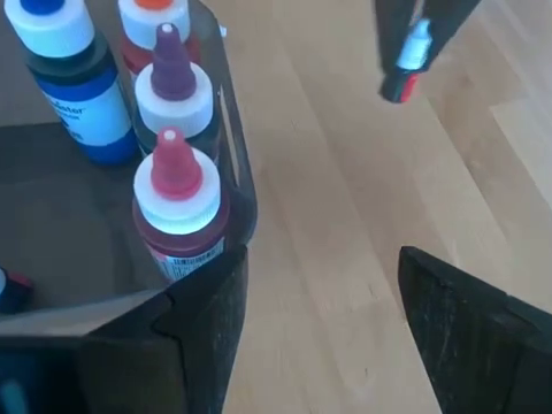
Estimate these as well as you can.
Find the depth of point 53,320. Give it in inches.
~7.5 in.
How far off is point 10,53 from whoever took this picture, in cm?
~18.7 cm.
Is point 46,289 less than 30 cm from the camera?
Yes.
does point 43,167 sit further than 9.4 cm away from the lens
Yes.
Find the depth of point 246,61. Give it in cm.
~27.6 cm.
